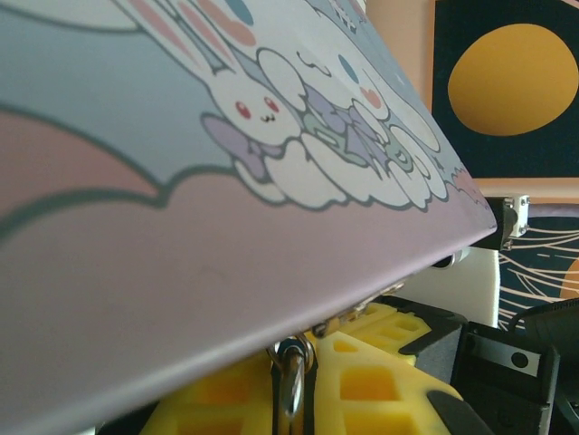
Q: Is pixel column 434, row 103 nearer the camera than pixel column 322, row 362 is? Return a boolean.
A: false
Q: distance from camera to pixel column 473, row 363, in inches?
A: Roughly 6.1 inches from the viewpoint.
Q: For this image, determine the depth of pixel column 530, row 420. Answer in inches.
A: I'd say 5.4 inches.
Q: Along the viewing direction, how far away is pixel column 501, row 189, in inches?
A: I'd say 22.7 inches.
